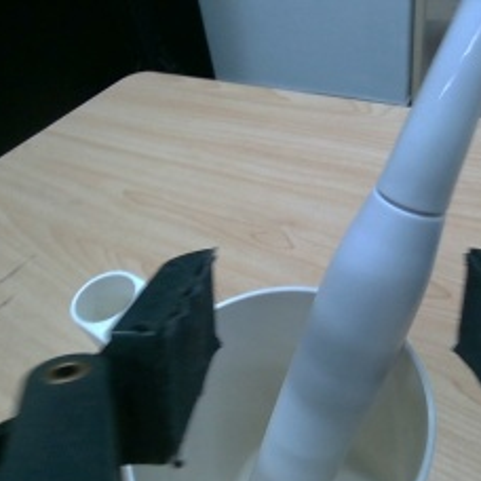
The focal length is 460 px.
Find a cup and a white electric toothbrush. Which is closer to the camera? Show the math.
Cup: at (262, 317), depth ≈ 14.3 cm
White electric toothbrush: at (372, 290), depth ≈ 10.1 cm
Comparison: 10.1 < 14.3
Closer to the camera: white electric toothbrush
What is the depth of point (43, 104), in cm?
122.6
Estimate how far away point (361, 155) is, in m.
0.352
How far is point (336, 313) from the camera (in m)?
0.107
